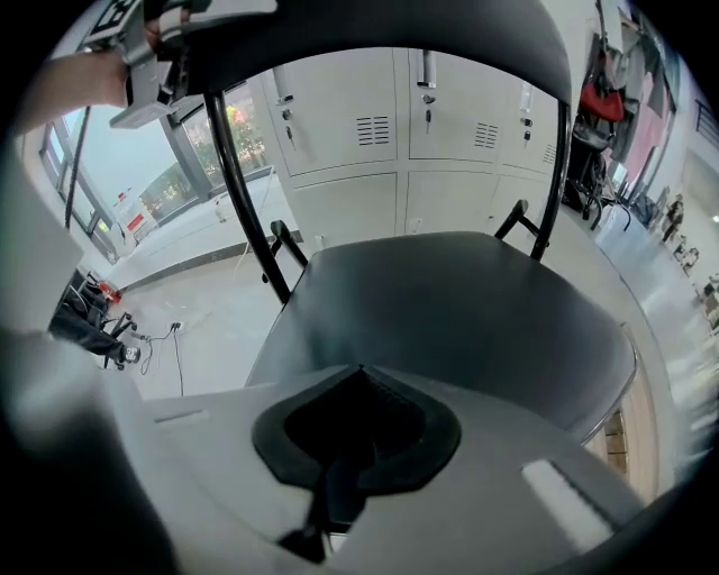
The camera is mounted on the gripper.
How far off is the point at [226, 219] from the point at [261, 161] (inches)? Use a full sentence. Taking depth into account, the point at [261, 161] and the point at [226, 219] are 18 in apart.
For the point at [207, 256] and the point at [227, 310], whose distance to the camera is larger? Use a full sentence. Of the point at [207, 256] and the point at [227, 310], the more remote from the camera is the point at [207, 256].
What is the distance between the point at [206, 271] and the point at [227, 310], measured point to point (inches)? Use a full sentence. Measured in 3D, the distance from the point at [206, 271] to the point at [227, 310] is 19 in.
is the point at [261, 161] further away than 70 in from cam Nope
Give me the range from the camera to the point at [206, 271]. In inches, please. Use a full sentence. The point at [206, 271] appears at a camera distance of 36 in.
